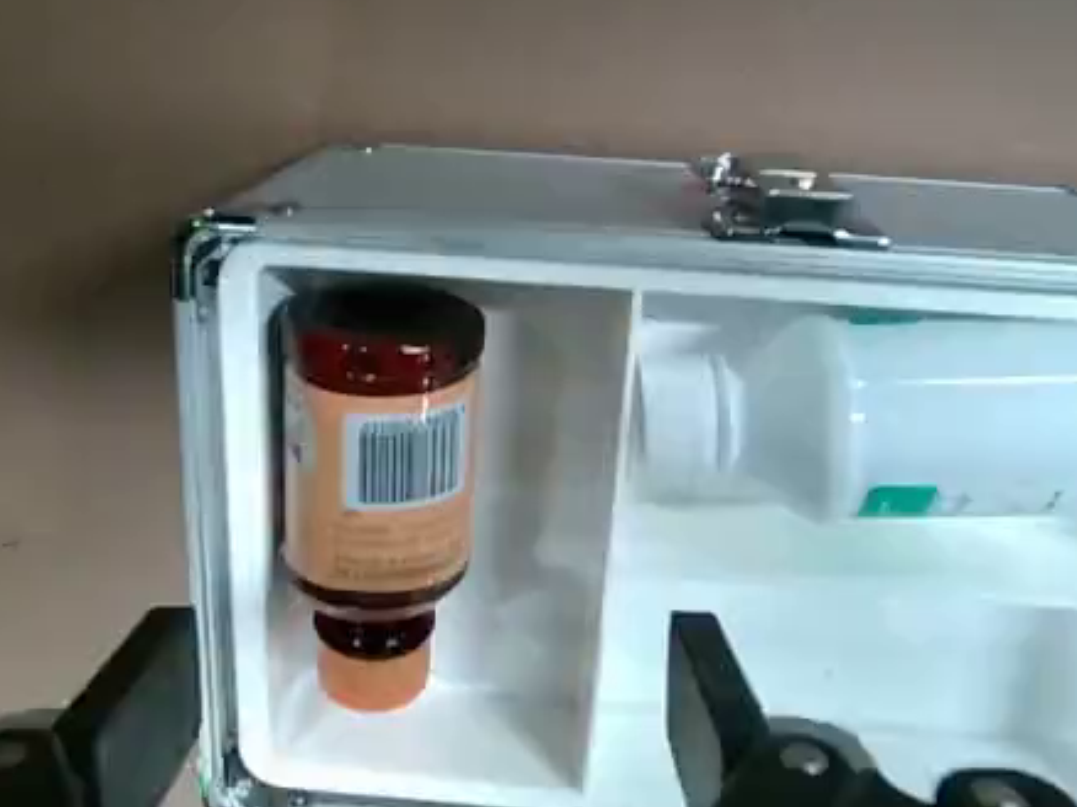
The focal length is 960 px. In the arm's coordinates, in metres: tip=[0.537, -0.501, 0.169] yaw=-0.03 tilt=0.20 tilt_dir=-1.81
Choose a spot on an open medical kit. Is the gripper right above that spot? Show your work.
Open medical kit: pixel (507, 193)
Spot straight below the gripper: (465, 482)
Gap right in the picture ≈ 0.008 m
Gap up in the picture ≈ 0.056 m
Picture right, in the arm's axes = (cos(yaw), sin(yaw)) = (cos(-0.03), sin(-0.03)) = (1.000, -0.030)
Picture up, in the arm's axes = (-sin(yaw), cos(yaw)) = (0.030, 1.000)
Move = gap right × picture right + gap up × picture up = 0.008 × (1.000, -0.030) + 0.056 × (0.030, 1.000) = (0.010, 0.056) m
Target = tip + move = (0.537, -0.501) + (0.010, 0.056) = (0.547, -0.445) m
Distance to move = √(0.010² + 0.056²) = 0.057 m
Lined up (within 0.02 m)? 0.057 ≥ 0.02, so no
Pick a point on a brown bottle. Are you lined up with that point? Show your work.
Brown bottle: pixel (394, 463)
Spot straight below the gripper: (465, 482)
Gap right in the picture ≈ -0.013 m
Gap up in the picture ≈ 0.008 m
Picture right, in the arm's axes = (cos(yaw), sin(yaw)) = (cos(-0.03), sin(-0.03)) = (1.000, -0.030)
Picture up, in the arm's axes = (-sin(yaw), cos(yaw)) = (0.030, 1.000)
Move = gap right × picture right + gap up × picture up = -0.013 × (1.000, -0.030) + 0.008 × (0.030, 1.000) = (-0.013, 0.008) m
Target = tip + move = (0.537, -0.501) + (-0.013, 0.008) = (0.524, -0.493) m
Distance to move = √((-0.013)² + 0.008²) = 0.015 m
Lined up (within 0.02 m)? 0.015 < 0.02, so yes
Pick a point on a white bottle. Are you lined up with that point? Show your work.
White bottle: pixel (979, 426)
Spot straight below the gripper: (465, 482)
Gap right in the picture ≈ 0.105 m
Gap up in the picture ≈ 0.018 m
Picture right, in the arm's axes = (cos(yaw), sin(yaw)) = (cos(-0.03), sin(-0.03)) = (1.000, -0.030)
Picture up, in the arm's axes = (-sin(yaw), cos(yaw)) = (0.030, 1.000)
Move = gap right × picture right + gap up × picture up = 0.105 × (1.000, -0.030) + 0.018 × (0.030, 1.000) = (0.106, 0.015) m
Target = tip + move = (0.537, -0.501) + (0.106, 0.015) = (0.643, -0.486) m
Distance to move = √(0.106² + 0.015²) = 0.107 m
Lined up (within 0.02 m)? 0.107 ≥ 0.02, so no
